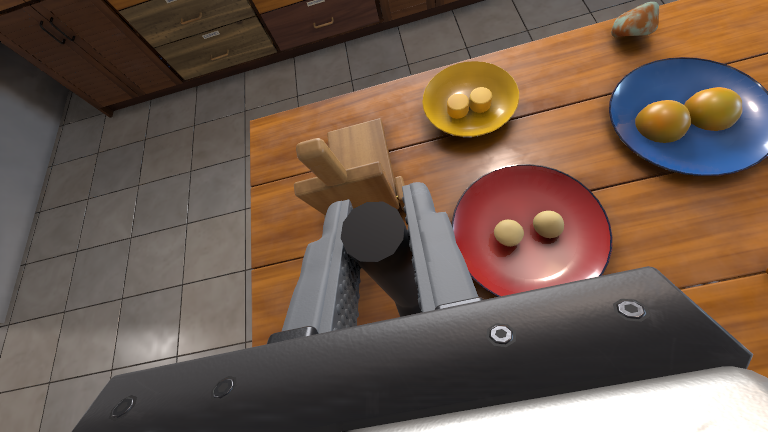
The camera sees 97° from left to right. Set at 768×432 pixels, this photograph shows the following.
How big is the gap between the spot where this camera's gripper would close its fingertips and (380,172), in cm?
24.9

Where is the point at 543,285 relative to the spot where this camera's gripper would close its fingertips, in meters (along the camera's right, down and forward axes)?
(0.234, 0.104, 0.345)

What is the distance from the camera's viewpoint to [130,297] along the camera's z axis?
1639 millimetres

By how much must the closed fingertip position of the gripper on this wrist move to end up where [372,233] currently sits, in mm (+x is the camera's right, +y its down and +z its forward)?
(-3, 8, -40)

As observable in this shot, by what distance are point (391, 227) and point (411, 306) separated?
0.091 m

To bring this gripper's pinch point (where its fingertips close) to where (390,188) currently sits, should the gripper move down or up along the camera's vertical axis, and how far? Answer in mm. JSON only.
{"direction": "up", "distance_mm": 35}

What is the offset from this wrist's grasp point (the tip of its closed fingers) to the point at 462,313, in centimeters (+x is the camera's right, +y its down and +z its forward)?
(1.6, 2.0, -9.0)

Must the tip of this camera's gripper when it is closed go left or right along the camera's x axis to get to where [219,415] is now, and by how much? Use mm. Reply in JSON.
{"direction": "left", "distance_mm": 27}

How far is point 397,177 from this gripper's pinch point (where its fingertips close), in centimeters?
41.9

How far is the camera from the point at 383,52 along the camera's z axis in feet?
6.333

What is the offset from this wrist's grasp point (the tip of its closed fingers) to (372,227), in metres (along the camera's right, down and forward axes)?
(-0.003, 0.006, -0.039)

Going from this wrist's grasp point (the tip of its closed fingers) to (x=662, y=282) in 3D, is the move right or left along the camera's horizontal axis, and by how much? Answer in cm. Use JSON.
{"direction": "right", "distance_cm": 4.8}

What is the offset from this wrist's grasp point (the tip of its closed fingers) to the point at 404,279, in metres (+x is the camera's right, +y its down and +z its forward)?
(0.010, 0.028, -0.014)

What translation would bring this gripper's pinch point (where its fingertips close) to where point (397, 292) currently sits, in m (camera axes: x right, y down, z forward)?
(0.007, 0.037, 0.002)

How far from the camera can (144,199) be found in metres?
1.856

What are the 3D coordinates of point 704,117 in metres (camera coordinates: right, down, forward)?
(0.501, -0.154, 0.533)

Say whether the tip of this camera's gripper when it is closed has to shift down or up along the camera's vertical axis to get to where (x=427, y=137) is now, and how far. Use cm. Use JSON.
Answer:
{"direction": "up", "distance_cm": 14.6}

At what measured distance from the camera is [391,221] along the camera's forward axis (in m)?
0.113
